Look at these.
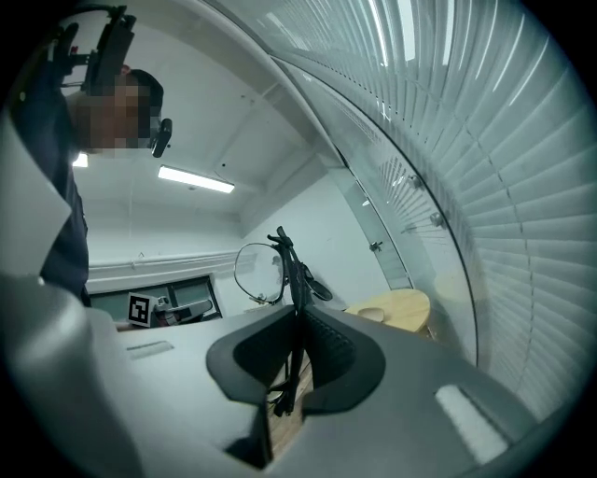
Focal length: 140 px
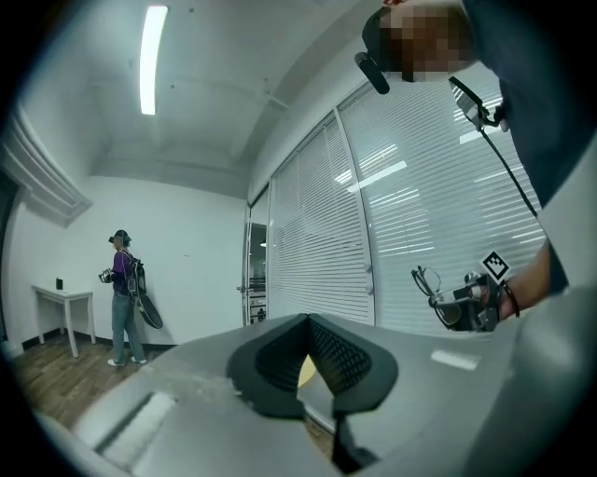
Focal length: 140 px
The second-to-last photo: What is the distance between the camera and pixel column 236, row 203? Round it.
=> 345 centimeters
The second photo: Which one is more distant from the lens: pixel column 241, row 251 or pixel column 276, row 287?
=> pixel column 241, row 251
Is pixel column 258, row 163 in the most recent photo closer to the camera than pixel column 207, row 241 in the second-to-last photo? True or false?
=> true
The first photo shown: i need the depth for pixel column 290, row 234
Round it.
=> 286 centimeters
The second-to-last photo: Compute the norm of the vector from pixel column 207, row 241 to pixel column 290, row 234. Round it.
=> 191 centimeters
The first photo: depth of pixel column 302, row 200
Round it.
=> 271 centimeters
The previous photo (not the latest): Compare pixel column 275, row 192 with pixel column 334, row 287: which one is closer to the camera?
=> pixel column 334, row 287
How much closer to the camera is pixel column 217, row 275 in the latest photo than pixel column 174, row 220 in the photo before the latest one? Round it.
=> 52 centimeters
